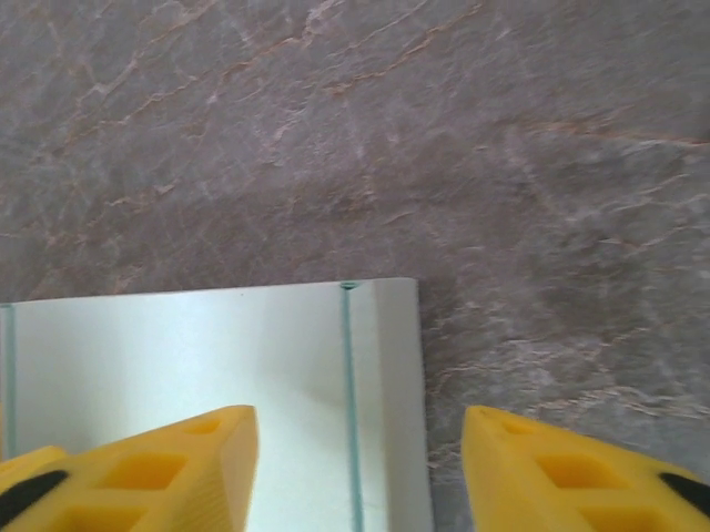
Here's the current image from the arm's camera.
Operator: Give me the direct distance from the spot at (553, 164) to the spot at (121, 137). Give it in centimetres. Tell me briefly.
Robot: Around 18.5 centimeters, point to point.
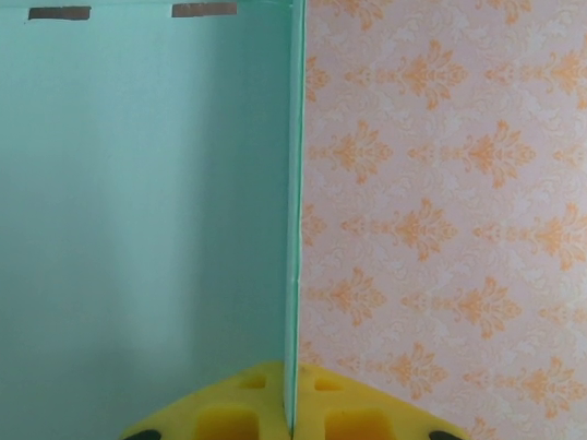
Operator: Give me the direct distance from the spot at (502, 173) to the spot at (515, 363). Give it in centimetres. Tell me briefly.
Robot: Around 18.1 centimeters, point to point.
